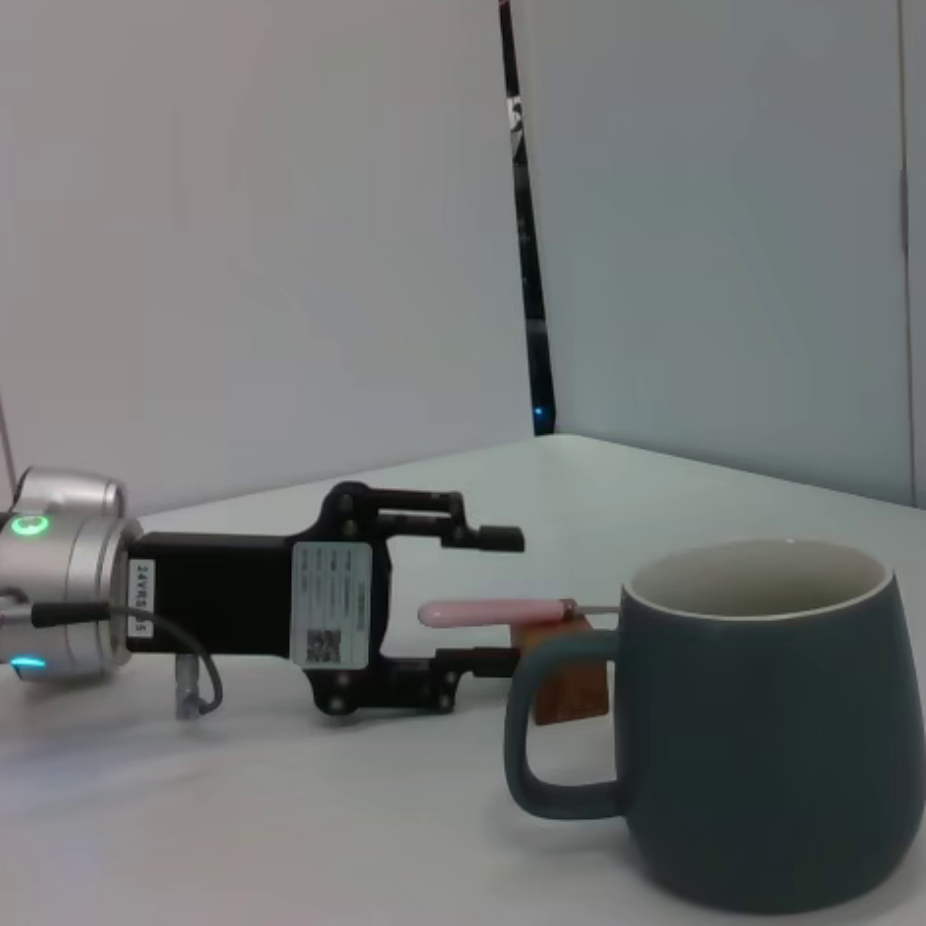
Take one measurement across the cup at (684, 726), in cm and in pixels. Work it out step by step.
Real size ≈ 12.0 cm
Edges: (505, 726), (921, 726)
Size in the image = 921 − 505 = 416 px
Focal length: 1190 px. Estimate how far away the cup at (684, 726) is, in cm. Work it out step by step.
Depth = focal length × real size / size in the image = 1190 × 12.0 / 416 = 34.3 cm
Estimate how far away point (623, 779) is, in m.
0.35
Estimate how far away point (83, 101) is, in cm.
80.7
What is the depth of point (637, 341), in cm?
93.5
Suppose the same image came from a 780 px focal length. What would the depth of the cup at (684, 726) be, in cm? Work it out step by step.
Depth = focal length × real size / size in the image = 780 × 12.0 / 416 = 22.5 cm
